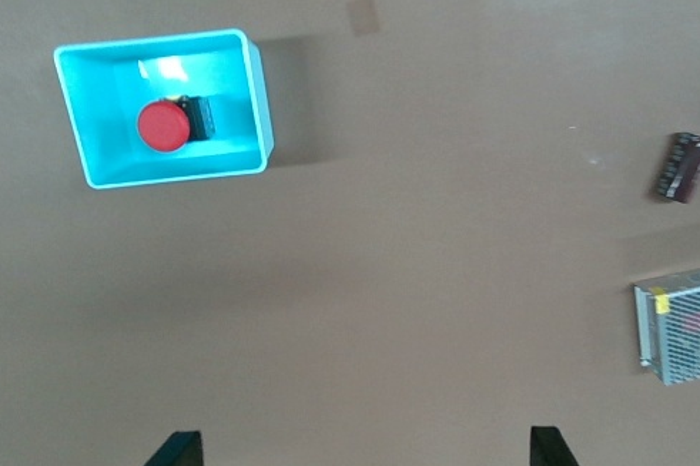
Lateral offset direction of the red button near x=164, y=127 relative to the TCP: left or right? left
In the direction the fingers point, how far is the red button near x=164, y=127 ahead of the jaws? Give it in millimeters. roughly 264 mm
